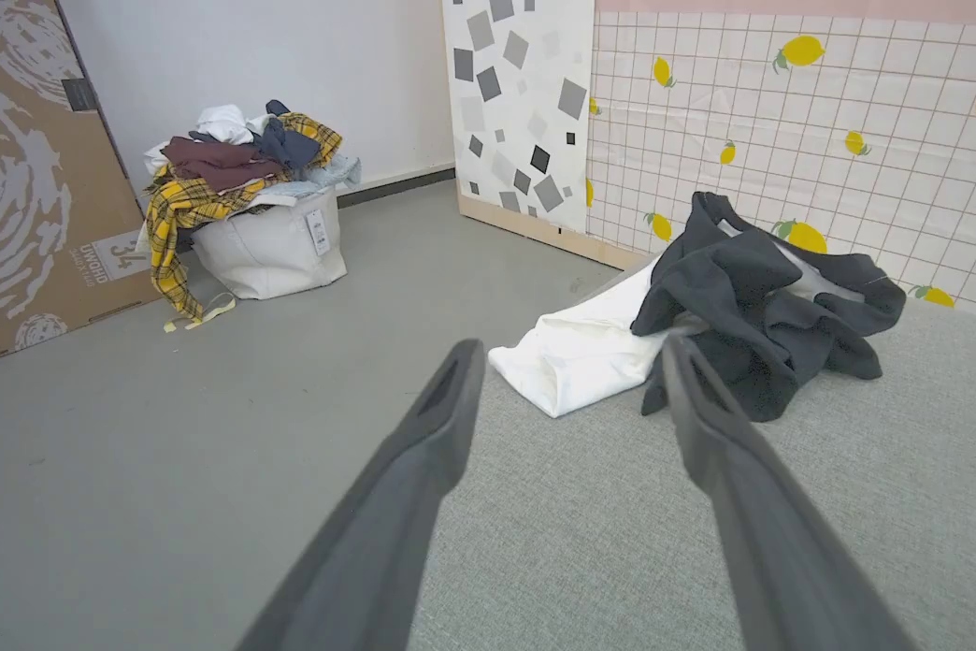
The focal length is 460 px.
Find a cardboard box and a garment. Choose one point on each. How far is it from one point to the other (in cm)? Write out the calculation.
Cardboard box: pixel (52, 267), depth ≈ 102.1 cm
Garment: pixel (231, 165), depth ≈ 99.8 cm
Offset in the image plane ≈ 51.6 cm
Depth offset = 102.1 - 99.8 = 2.3 cm
Distance = sqrt(offset in the image plane^2 + depth offset^2) = sqrt(51.6^2 + 2.3^2) = 51.7 cm
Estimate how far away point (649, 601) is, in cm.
21.5
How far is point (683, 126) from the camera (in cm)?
102.9
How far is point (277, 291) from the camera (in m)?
1.20
